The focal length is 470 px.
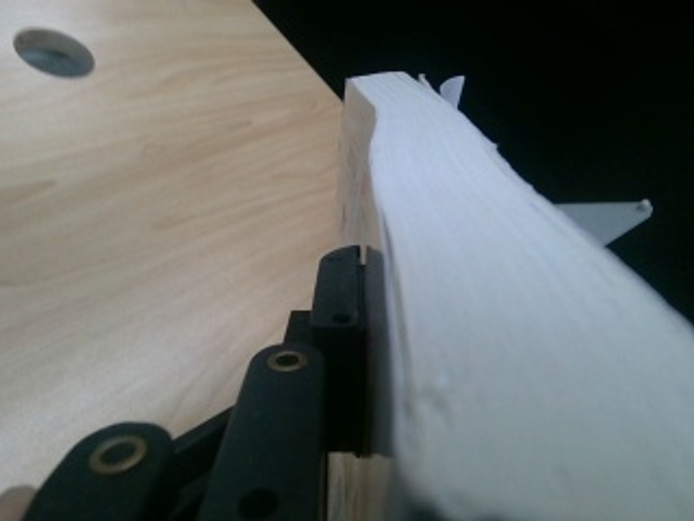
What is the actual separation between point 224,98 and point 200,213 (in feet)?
0.44

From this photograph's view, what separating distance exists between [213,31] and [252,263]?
0.866 ft

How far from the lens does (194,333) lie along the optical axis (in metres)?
0.29

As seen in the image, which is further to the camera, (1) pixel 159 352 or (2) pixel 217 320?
(2) pixel 217 320

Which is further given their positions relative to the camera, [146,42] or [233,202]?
[146,42]

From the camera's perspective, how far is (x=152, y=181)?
1.083 feet

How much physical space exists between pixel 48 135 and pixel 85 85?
59 millimetres

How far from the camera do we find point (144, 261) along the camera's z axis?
294mm

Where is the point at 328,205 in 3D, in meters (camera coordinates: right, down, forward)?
(-0.016, -0.049, 0.415)

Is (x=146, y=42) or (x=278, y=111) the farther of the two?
(x=278, y=111)

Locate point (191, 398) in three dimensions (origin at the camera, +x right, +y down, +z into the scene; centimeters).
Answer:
(-8.7, 7.8, 26.5)

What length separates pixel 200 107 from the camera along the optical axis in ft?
1.29

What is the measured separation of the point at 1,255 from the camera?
0.25 meters

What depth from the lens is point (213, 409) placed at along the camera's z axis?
10.59 inches

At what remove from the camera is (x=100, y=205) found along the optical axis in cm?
29.9

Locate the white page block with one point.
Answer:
(545,326)

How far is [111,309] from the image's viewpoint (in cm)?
26.8

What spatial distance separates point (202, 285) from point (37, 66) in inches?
7.71
